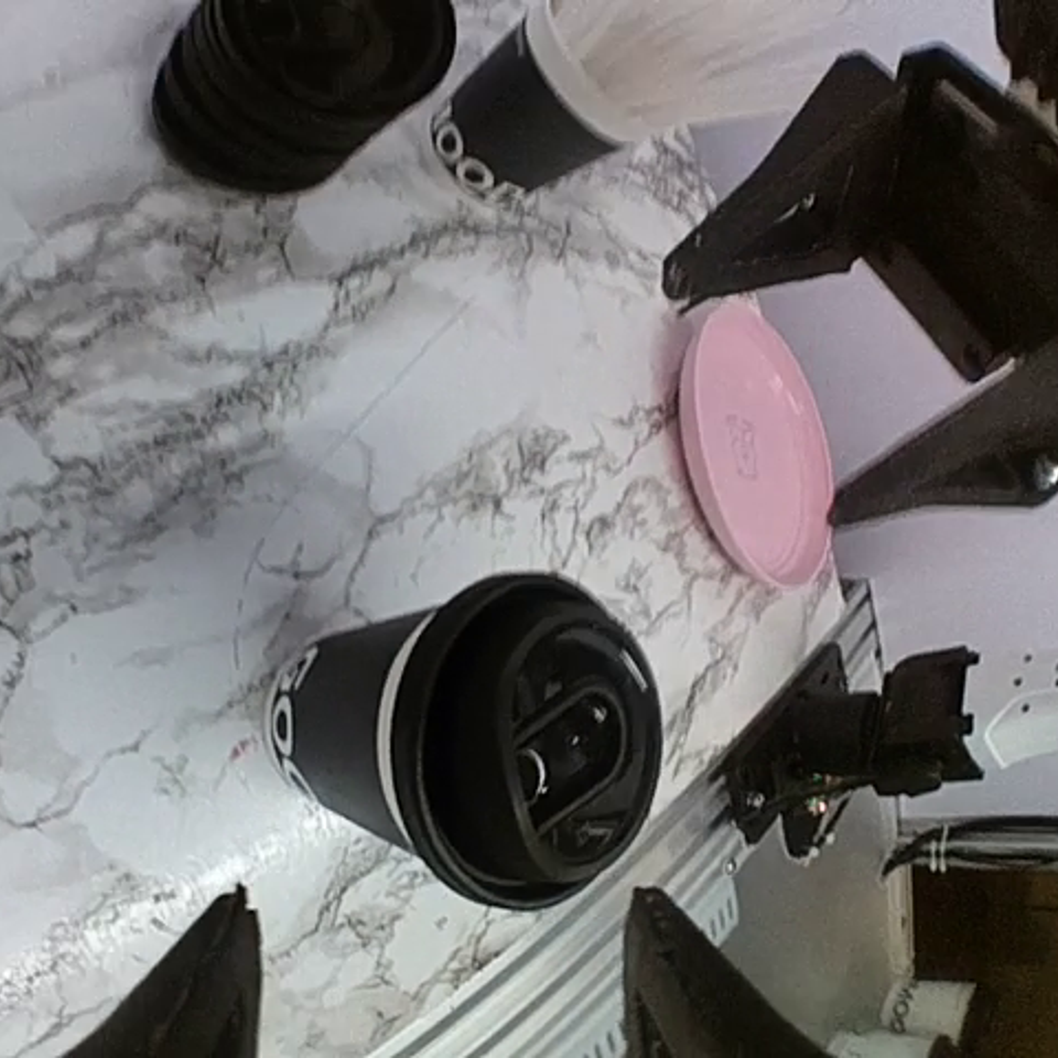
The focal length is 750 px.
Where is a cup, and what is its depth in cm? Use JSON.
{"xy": [481, 728], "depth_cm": 16.1}
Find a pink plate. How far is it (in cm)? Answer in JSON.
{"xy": [752, 424], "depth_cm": 49.9}
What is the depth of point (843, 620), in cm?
58.6
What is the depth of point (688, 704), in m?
0.413
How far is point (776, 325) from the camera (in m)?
0.622
